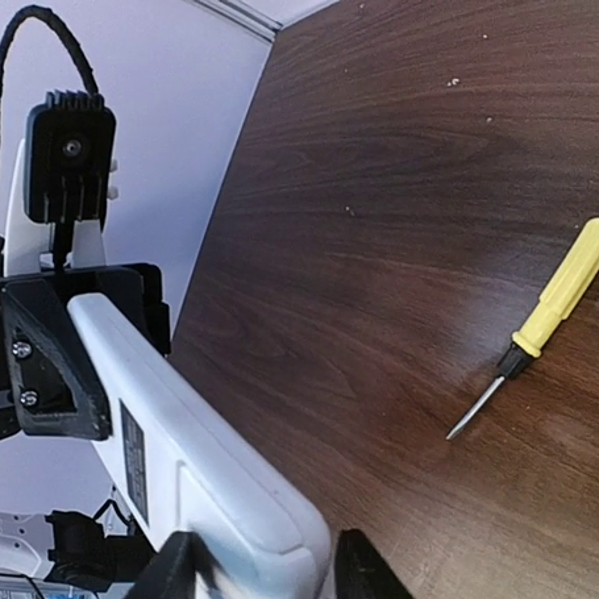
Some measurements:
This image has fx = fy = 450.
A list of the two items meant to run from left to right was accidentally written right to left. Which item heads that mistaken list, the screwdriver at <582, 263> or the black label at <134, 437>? the screwdriver
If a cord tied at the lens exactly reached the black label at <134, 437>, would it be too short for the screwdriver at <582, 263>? yes
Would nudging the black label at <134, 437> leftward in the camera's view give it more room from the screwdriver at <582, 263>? yes
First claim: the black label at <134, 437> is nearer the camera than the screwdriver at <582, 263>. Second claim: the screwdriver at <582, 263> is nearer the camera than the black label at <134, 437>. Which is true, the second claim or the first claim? the first claim
